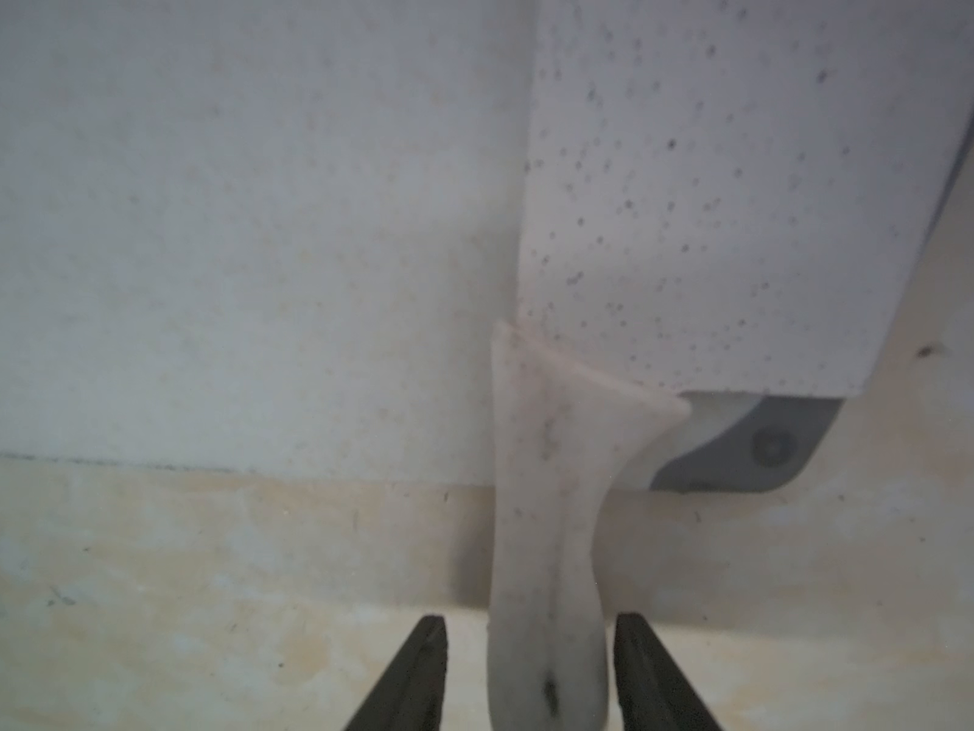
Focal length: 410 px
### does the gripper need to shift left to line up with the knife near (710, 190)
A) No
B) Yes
A) No

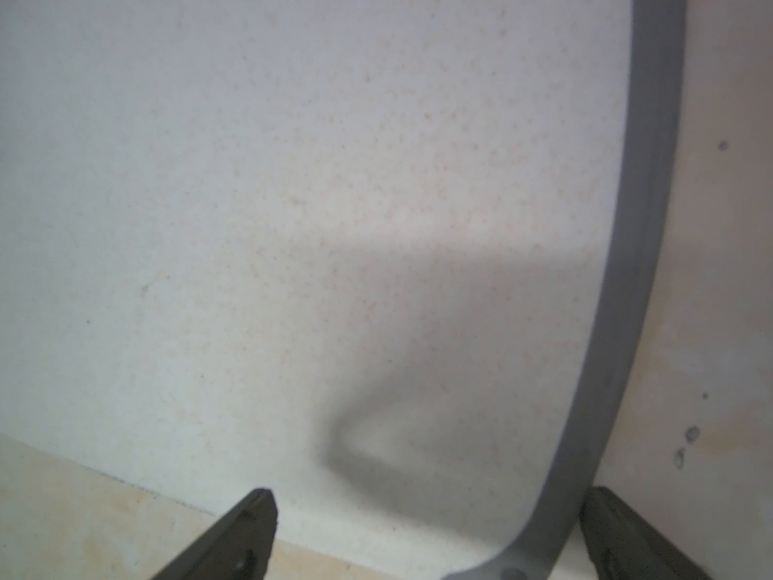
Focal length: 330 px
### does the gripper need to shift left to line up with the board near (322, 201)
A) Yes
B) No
A) Yes

